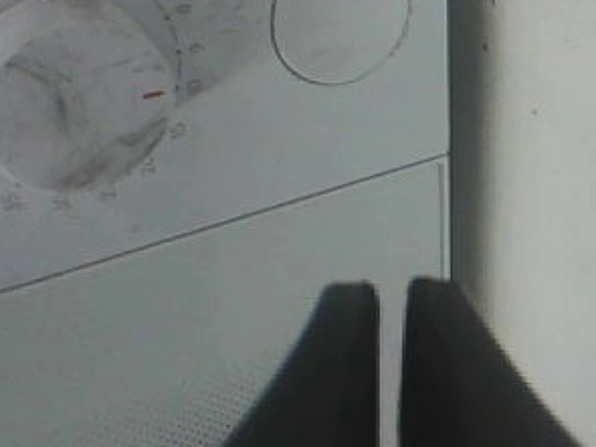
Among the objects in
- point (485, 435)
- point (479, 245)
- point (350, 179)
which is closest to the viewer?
point (485, 435)

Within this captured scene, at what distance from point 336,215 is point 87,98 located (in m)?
0.082

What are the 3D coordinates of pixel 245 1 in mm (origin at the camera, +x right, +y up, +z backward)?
(-12, 48, -217)

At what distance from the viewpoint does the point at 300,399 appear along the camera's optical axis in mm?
91

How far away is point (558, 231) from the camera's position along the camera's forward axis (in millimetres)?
256

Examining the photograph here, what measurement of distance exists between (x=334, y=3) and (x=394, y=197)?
0.059 m

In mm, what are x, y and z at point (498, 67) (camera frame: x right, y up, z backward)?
(52, 41, -260)

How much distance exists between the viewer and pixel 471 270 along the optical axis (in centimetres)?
31.0

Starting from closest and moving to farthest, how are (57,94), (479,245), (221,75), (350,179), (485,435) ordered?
1. (485,435)
2. (57,94)
3. (221,75)
4. (350,179)
5. (479,245)

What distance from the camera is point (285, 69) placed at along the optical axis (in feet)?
0.753

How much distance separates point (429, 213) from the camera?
0.270 m

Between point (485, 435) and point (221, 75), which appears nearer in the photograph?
point (485, 435)

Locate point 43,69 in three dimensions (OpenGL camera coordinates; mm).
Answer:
(-47, 29, -190)

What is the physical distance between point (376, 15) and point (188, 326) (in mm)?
89

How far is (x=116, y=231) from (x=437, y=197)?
0.086 metres

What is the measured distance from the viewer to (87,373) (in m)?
0.251

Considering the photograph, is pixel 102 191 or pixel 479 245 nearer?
pixel 102 191

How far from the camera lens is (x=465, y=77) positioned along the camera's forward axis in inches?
10.90

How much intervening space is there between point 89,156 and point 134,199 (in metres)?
0.030

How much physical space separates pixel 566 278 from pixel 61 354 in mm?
125

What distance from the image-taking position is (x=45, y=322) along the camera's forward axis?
23.8 cm

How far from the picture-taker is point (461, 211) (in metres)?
0.305

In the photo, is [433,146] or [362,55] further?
[433,146]
